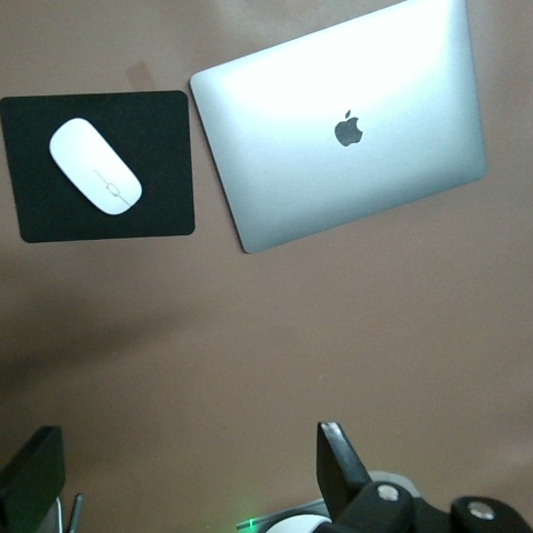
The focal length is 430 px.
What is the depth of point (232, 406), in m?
0.595
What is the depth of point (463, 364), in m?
0.594
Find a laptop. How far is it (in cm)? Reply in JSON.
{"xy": [345, 122], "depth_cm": 47.9}
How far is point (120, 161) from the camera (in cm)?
47.0
